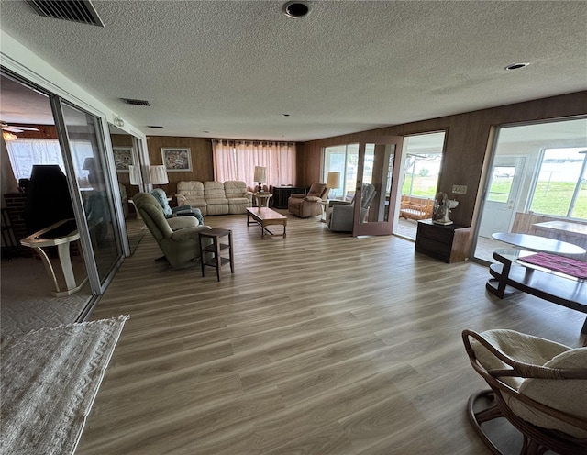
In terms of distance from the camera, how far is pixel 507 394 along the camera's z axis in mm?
1123

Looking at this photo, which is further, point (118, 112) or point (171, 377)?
point (118, 112)

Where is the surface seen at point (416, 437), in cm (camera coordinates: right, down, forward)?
(68, 115, 129)

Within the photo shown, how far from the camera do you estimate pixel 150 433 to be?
128cm

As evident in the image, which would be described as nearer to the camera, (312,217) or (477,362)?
(477,362)

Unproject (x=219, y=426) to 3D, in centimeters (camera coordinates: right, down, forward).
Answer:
(-42, 112, 133)

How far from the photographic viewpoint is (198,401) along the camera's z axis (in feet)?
4.78

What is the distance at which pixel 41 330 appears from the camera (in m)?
2.02

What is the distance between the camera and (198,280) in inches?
119

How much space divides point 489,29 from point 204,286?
130 inches

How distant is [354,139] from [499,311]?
16.1 feet

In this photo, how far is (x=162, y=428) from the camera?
1298mm

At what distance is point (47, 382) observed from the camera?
1550 mm

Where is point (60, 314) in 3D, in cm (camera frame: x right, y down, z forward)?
(-225, 83, 226)

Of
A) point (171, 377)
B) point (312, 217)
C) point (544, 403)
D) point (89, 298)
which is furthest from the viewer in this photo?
point (312, 217)

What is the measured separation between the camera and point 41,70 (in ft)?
6.16

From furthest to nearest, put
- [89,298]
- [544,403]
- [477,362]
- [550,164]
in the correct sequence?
1. [550,164]
2. [89,298]
3. [477,362]
4. [544,403]

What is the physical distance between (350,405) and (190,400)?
0.99m

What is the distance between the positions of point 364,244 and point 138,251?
4.03 metres

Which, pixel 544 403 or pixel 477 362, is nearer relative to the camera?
pixel 544 403

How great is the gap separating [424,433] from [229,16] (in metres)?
2.59

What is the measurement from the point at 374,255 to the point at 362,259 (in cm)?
31

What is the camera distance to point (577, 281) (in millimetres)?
2301
